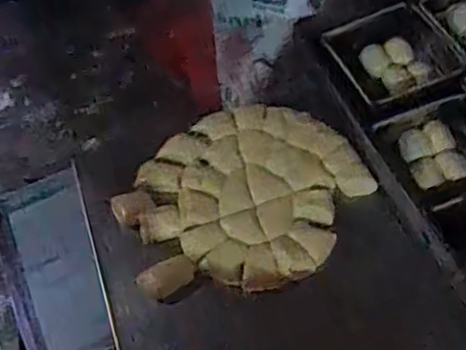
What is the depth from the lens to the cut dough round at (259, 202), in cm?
61.9
